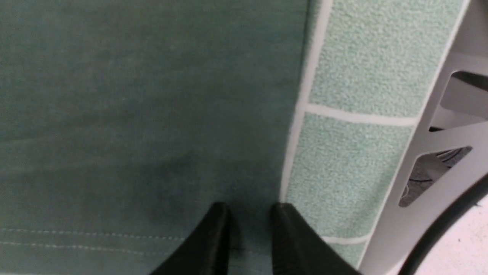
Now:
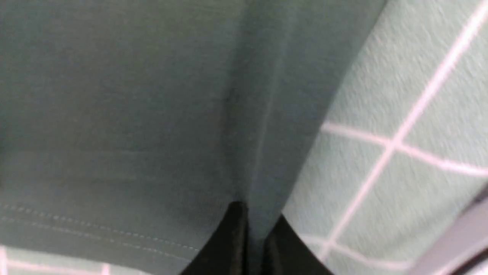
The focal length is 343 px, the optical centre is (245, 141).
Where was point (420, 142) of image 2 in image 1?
[325, 99]
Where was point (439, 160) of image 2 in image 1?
[348, 114]
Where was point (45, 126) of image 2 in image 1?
out of view
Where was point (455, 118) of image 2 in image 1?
[350, 68]
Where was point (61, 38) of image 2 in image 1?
out of view
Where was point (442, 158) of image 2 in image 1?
[351, 112]
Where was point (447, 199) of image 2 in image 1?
[370, 155]
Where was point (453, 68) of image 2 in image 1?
[333, 16]
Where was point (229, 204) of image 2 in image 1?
on the gripper
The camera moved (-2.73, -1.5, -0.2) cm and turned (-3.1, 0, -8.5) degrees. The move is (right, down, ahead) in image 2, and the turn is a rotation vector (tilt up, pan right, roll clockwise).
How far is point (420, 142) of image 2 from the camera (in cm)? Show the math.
In image 1: (325, 99)
Lens distortion: small
Without the rotation = (325, 99) rotated by (3.1, 0, 8.5) degrees = (332, 93)
Shift in x = 332 - 420 = -88 px
Pixels from centre = 332 - 245 = 87 px
Depth = (focal length × move right - pixels from centre × move ahead) / shift = (343 × (-2.73) - 87 × (-0.2)) / (-88) = (-936.39 - (-17.4)) / (-88) = -918.99 / (-88) = 10.4 cm
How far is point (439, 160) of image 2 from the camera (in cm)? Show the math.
In image 1: (348, 114)
Lens distortion: small
Without the rotation = (348, 114) rotated by (3.1, 0, 8.5) degrees = (353, 111)
Shift in x = 353 - 439 = -86 px
Pixels from centre = 353 - 245 = 108 px
Depth = (focal length × move right - pixels from centre × move ahead) / shift = (343 × (-2.73) - 108 × (-0.2)) / (-86) = (-936.39 - (-21.6)) / (-86) = -914.79 / (-86) = 10.6 cm
